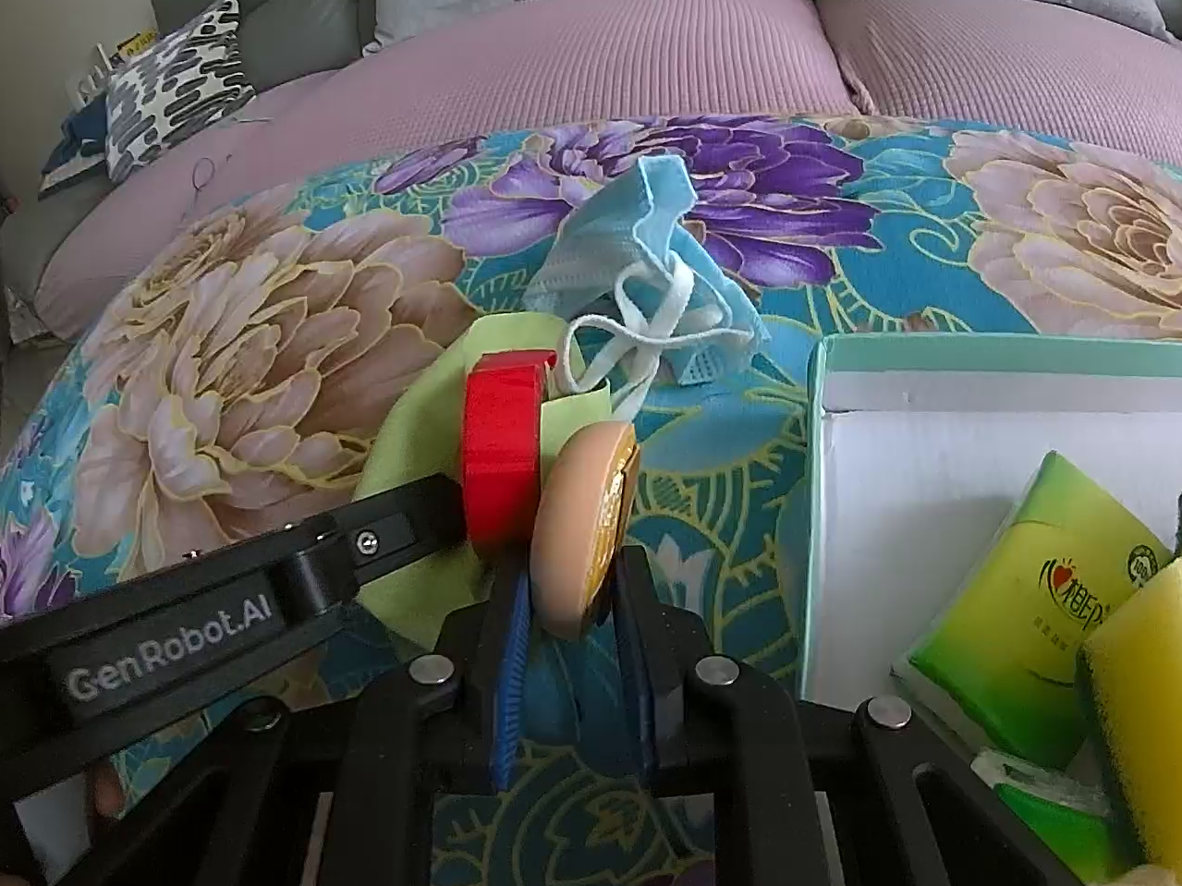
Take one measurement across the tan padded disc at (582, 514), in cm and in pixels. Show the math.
Real size ≈ 4.4 cm
Edges: (553, 633), (606, 420)
Size in the image = sqrt((606 - 553)^2 + (633 - 420)^2) = 219 px
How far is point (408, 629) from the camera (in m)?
0.125
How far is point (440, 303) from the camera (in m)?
0.232
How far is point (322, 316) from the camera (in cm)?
25.5
